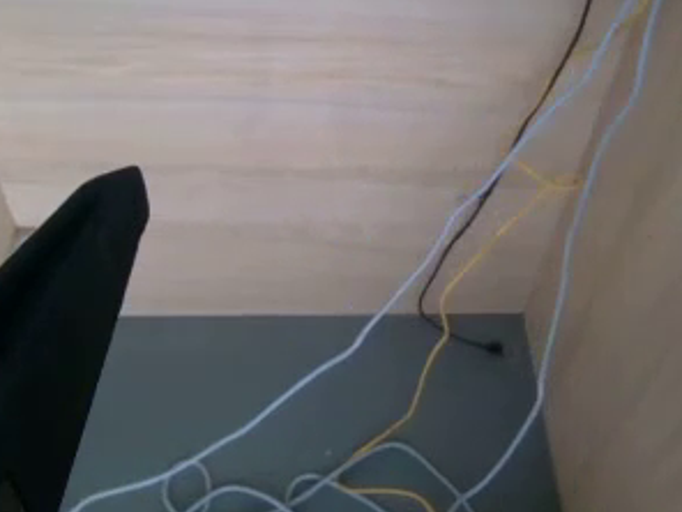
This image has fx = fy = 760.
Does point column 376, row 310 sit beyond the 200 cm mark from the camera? Nope.
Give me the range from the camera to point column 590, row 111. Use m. 0.846 m.
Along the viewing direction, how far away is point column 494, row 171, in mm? 922 mm.
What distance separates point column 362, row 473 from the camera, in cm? 101.8 cm.
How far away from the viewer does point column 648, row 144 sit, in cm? 74.5 cm.
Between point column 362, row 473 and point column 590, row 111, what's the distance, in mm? 543 mm.
